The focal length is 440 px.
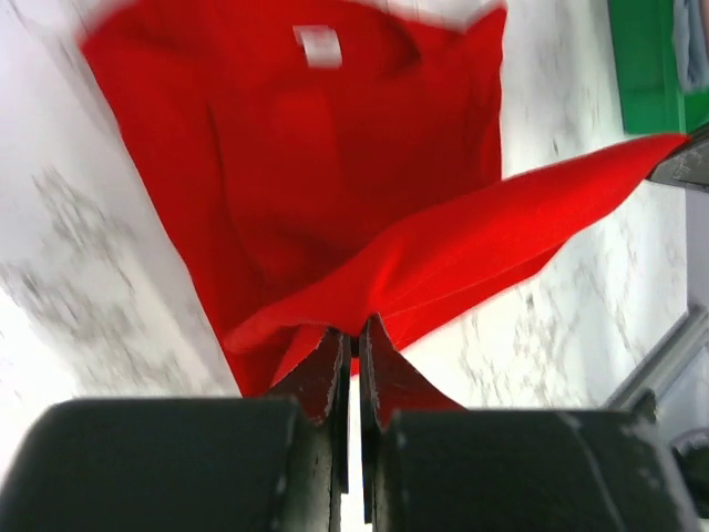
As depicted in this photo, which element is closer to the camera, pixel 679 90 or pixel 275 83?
pixel 275 83

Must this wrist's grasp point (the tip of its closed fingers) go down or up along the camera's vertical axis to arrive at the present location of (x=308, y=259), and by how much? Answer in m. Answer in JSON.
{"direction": "up", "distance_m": 0.023}

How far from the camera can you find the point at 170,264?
0.243 m

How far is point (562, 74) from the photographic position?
0.409m

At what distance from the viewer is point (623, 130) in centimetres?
48.6

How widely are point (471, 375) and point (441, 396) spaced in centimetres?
34.7

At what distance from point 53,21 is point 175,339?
0.167m

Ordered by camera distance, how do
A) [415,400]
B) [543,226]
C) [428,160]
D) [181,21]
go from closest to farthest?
[415,400] < [543,226] < [181,21] < [428,160]

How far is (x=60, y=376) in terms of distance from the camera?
221 millimetres

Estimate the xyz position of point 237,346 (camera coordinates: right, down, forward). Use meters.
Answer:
(-0.070, 0.045, 0.247)

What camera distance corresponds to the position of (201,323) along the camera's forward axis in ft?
0.845

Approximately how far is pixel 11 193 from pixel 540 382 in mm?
479

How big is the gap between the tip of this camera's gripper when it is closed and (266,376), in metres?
0.139

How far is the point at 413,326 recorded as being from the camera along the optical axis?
1.083ft

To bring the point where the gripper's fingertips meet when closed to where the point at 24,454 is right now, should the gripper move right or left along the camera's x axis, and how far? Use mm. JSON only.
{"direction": "left", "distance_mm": 23}

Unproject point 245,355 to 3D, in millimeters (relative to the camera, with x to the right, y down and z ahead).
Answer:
(-69, 52, 258)

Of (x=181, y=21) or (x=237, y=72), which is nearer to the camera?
(x=181, y=21)

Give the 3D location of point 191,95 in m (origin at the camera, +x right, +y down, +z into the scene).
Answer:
(-0.090, -0.091, 0.230)

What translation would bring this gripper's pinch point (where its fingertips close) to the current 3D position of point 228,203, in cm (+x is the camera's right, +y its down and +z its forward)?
(-7.4, -5.5, 9.9)

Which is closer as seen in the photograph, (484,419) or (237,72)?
(484,419)

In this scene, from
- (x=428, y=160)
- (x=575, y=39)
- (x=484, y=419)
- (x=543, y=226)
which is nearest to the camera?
(x=484, y=419)

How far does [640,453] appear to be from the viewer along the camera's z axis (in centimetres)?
3.2

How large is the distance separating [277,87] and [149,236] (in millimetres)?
113

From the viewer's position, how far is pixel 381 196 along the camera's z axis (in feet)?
0.978

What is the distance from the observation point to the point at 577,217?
0.202m

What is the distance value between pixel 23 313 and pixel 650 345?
722 millimetres

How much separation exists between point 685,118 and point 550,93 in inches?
5.91
